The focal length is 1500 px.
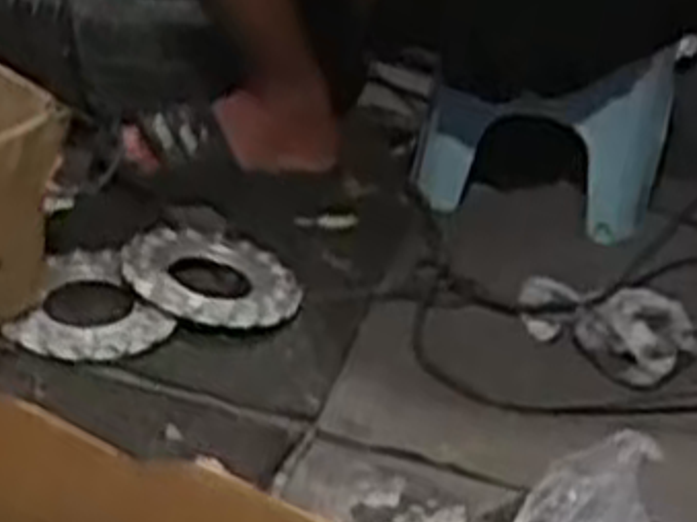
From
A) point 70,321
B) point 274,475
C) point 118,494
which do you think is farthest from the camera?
point 70,321

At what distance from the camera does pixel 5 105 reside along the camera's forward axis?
1210 mm

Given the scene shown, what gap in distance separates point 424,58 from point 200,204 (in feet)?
1.118

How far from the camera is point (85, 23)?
151.4 centimetres

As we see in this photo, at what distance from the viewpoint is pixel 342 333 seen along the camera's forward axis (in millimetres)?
1332

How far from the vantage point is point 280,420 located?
121.8 cm

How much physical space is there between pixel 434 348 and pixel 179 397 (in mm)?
239

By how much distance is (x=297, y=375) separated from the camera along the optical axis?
1.265m

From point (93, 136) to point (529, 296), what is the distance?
45.9cm

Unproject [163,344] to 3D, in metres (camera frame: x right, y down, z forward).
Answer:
(-0.158, 0.071, 1.271)

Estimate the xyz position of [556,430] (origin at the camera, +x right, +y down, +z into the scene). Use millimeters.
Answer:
(171, 140, 1247)

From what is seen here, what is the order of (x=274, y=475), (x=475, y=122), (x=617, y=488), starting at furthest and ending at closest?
(x=475, y=122), (x=274, y=475), (x=617, y=488)

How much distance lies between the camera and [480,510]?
1.139 metres

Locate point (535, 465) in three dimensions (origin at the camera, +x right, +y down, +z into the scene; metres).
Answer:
(0.147, 0.161, 1.186)

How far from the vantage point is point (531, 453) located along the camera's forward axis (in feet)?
3.941

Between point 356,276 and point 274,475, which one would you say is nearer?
point 274,475

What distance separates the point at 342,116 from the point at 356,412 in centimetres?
43.2

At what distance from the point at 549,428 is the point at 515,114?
1.176 feet

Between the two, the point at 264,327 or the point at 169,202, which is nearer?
the point at 264,327

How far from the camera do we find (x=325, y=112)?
1.500m

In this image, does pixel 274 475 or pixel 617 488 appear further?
pixel 274 475

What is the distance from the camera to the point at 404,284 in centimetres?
139.3

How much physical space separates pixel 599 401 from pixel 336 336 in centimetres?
23.4
